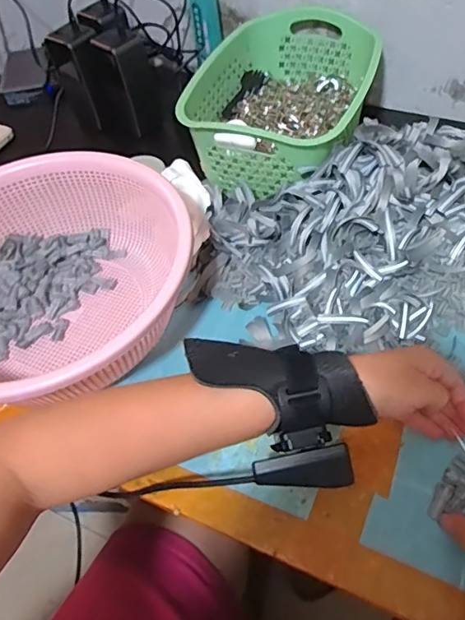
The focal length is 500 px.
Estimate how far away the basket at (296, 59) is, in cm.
63.7
